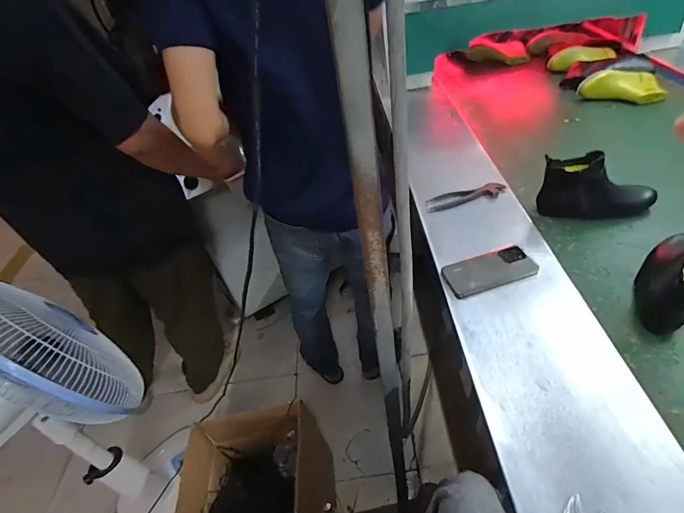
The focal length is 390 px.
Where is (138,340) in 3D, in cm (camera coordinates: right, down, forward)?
(-66.1, 27.3, 133.8)

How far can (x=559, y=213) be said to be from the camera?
868 mm

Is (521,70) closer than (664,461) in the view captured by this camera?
No

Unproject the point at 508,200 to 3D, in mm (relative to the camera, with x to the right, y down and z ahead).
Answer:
(394, -133, 903)

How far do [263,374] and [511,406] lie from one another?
118.2 centimetres

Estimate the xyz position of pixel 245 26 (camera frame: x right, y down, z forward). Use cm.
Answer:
(-15.9, -38.3, 66.8)

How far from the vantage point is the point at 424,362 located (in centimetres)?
152.1

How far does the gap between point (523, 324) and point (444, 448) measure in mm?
846

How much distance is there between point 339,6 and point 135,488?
159.4 centimetres

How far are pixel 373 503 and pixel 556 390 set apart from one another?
0.854m

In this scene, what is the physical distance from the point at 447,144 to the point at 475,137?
0.295ft

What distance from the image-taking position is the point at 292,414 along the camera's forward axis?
1051 millimetres

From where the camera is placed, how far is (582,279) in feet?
2.383

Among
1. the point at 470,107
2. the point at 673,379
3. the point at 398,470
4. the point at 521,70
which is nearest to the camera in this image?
the point at 673,379

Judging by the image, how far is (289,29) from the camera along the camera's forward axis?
29.17 inches

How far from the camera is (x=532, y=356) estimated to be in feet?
2.027

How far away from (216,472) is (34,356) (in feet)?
1.940

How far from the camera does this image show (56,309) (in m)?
0.846

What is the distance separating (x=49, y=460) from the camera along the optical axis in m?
1.519

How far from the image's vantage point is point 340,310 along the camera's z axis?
6.192ft

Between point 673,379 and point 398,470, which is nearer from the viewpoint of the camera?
point 673,379

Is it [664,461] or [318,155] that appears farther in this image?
[318,155]

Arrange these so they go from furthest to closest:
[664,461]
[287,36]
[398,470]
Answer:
[398,470]
[287,36]
[664,461]
